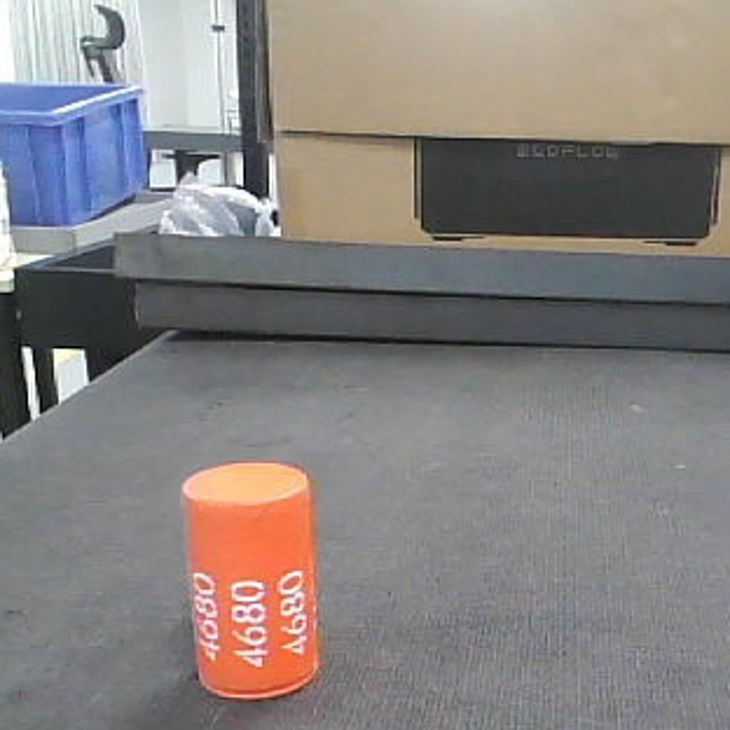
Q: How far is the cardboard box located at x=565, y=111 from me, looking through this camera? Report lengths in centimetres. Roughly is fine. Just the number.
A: 91
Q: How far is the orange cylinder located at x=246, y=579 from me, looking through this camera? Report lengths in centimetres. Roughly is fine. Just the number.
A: 42
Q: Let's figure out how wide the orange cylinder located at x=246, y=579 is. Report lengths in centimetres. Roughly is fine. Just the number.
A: 5
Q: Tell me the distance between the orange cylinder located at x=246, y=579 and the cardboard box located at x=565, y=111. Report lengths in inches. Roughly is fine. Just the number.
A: 24
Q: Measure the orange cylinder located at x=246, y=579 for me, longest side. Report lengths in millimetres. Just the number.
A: 90
